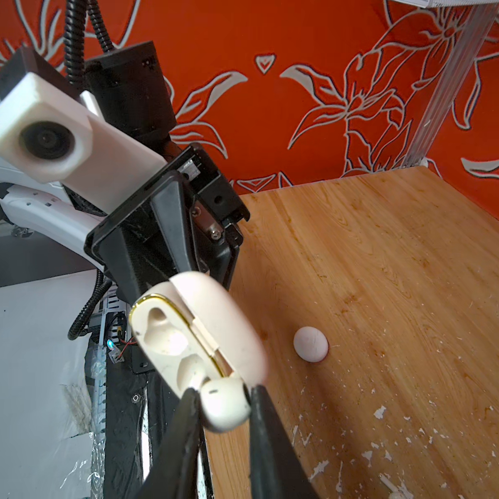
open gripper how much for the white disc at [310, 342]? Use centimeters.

4.9

